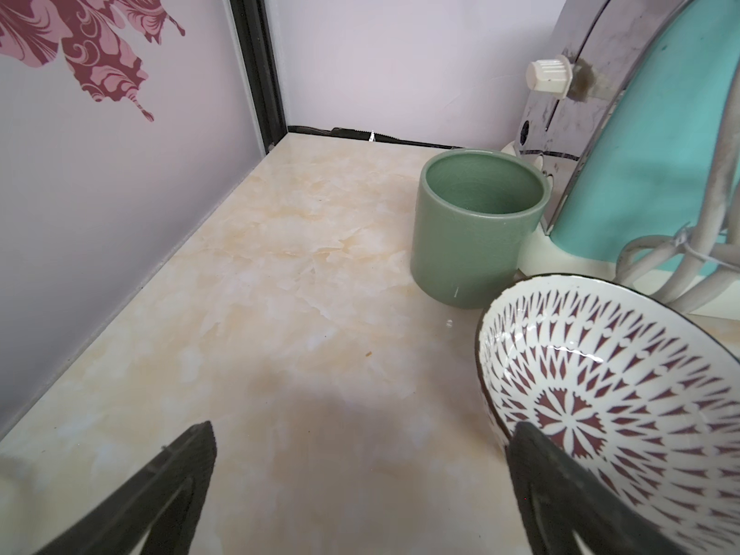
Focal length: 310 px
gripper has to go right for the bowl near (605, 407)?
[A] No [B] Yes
[B]
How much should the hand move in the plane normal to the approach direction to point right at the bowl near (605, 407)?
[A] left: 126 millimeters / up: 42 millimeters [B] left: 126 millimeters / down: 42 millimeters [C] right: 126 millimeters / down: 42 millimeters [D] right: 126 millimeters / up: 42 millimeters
[C]
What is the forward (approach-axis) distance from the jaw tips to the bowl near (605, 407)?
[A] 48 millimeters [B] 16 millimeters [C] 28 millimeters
[A]
